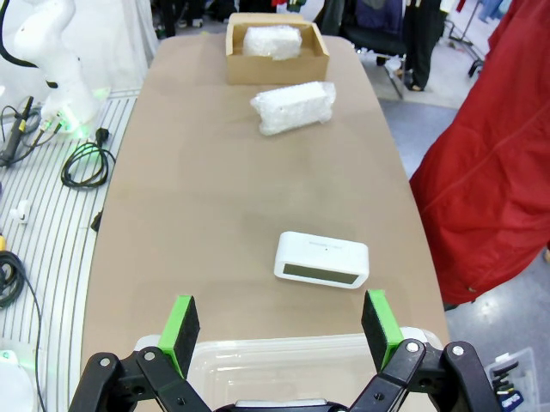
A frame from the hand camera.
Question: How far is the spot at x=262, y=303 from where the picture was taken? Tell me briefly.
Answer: About 461 mm.

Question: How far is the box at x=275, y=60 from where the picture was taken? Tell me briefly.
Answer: About 671 mm.

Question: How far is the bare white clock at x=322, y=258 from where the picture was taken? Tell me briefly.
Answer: About 429 mm.

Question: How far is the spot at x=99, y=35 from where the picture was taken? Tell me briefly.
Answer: About 1462 mm.

